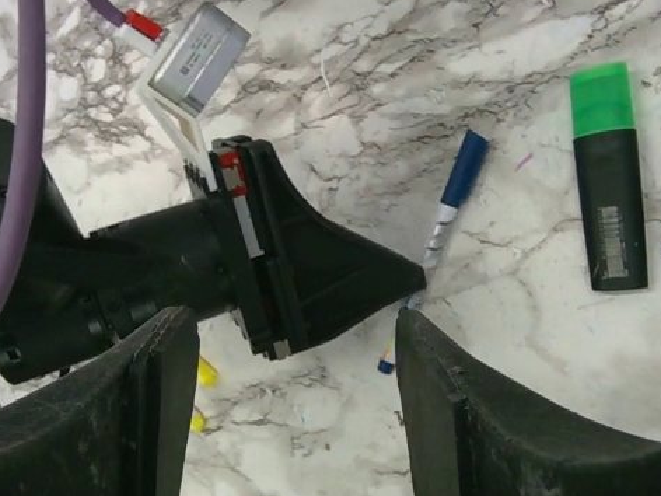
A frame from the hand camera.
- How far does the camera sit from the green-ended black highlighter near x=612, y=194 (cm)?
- It's 27.8 centimeters away.
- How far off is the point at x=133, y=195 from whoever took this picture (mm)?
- The point at x=133, y=195 sits about 487 millimeters away.
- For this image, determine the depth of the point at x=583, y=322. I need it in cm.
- About 29.5 centimeters from the camera.
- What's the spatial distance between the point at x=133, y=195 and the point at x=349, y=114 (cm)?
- Looks like 20.6 centimeters.
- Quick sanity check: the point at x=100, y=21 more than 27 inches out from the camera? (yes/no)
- No
